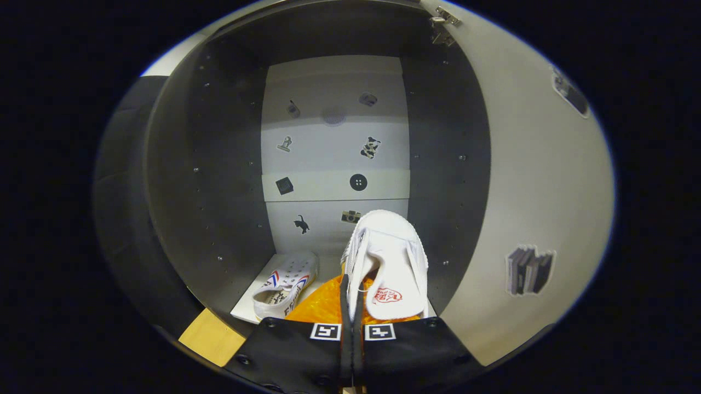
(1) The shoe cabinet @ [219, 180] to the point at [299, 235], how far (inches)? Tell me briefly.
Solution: The distance separating the shoe cabinet @ [219, 180] and the point at [299, 235] is roughly 9.5 in.
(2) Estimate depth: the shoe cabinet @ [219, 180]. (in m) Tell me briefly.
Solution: In this image, the depth of the shoe cabinet @ [219, 180] is roughly 0.230 m.
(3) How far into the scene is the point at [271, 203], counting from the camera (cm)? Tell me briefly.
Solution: The point at [271, 203] appears at a camera distance of 39.1 cm.
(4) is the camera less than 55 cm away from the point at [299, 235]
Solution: Yes
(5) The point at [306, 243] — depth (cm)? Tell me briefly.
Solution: The distance from the camera to the point at [306, 243] is 42.1 cm.
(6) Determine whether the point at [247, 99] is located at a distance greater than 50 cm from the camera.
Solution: No
